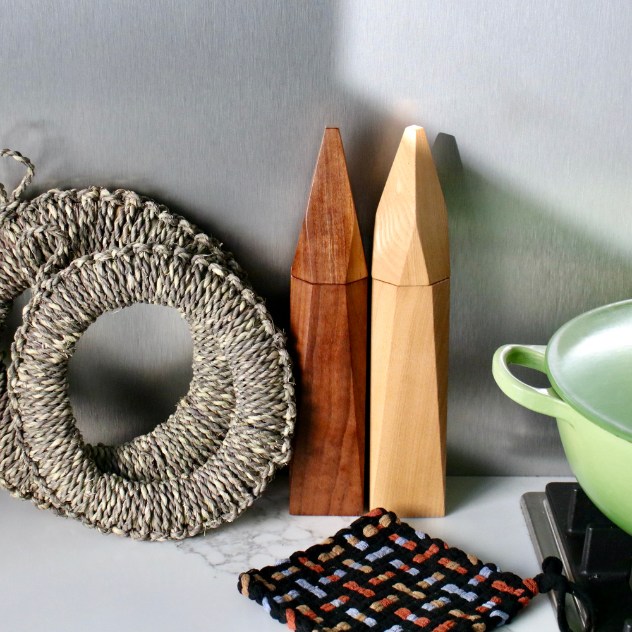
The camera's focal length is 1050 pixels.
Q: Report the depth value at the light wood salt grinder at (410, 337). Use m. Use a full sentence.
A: Along the camera's viewing axis, the light wood salt grinder at (410, 337) is 0.720 meters out.
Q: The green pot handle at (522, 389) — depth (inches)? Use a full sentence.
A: From where the picture was taken, the green pot handle at (522, 389) is about 26.2 inches away.
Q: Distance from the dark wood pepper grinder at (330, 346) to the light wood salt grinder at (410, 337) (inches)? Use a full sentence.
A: distance from the light wood salt grinder at (410, 337) to the dark wood pepper grinder at (330, 346) is roughly 2.2 inches
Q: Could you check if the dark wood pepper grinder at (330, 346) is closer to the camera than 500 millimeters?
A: no
